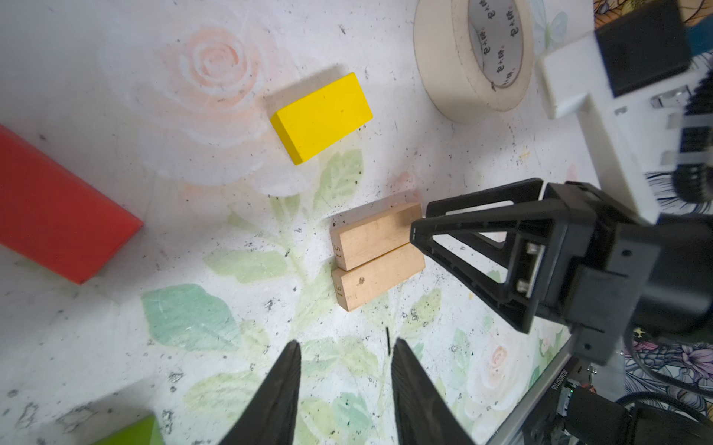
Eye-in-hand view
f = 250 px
Prompt: is pixel (491, 366) more distant from the lens than pixel (300, 221)
Return a boolean.
Response: true

Prompt: is pixel (203, 163) more distant from the lens than pixel (280, 410)
Return a boolean.
Response: true

Prompt: In this picture, how far from the camera is pixel (123, 159)?
Response: 117 mm

